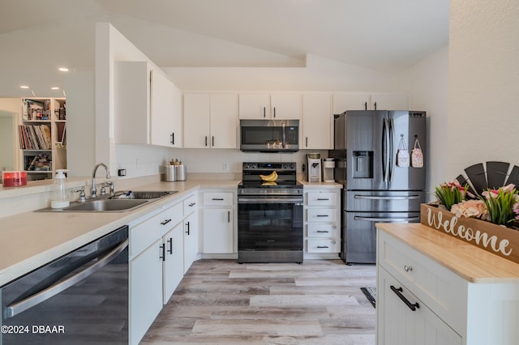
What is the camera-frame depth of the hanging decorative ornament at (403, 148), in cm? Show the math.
Edge pixels: (402, 133), (402, 167)
Physical span across the view ≈ 39.5 cm
Span in the image = 167 − 133 = 34 px
Focal length ≈ 240 px
Depth = focal length × physical span / span in the image = 240 × 39.5 / 34 = 278.8 cm
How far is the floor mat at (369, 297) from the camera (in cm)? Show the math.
Edge pixels: (361, 287), (375, 307)
Physical span across the view ≈ 22.8 cm
Span in the image = √((375 − 361)² + (307 − 287)²) = 24 px
Depth = focal length × physical span / span in the image = 240 × 22.8 / 24 = 228.0 cm
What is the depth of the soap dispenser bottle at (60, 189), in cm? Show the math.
Edge pixels: (60, 169), (60, 208)
Physical span across the view ≈ 25.5 cm
Span in the image = 208 − 169 = 39 px
Depth = focal length × physical span / span in the image = 240 × 25.5 / 39 = 156.9 cm
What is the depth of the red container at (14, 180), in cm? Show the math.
Edge pixels: (2, 179), (27, 179)
Physical span across the view ≈ 15.1 cm
Span in the image = 27 − 2 = 25 px
Depth = focal length × physical span / span in the image = 240 × 15.1 / 25 = 145.0 cm
